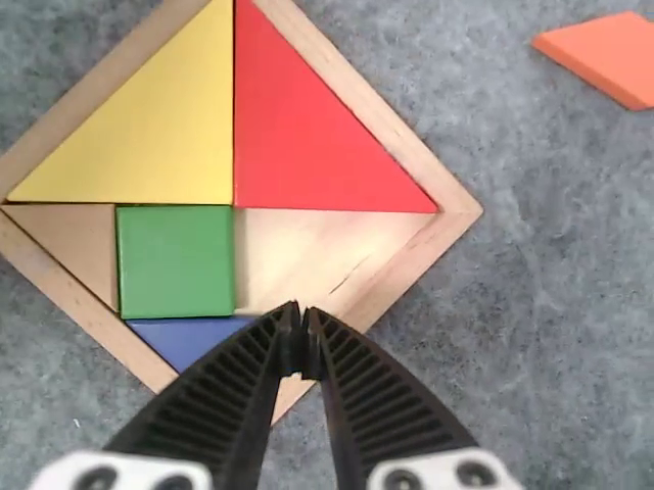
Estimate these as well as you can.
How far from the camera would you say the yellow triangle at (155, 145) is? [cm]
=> 14.9 centimetres
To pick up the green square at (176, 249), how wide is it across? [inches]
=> 1.4 inches
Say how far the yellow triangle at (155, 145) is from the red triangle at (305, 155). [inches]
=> 1.9 inches
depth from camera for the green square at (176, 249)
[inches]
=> 6.0 inches
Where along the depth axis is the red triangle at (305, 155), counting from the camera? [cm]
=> 15.5 centimetres
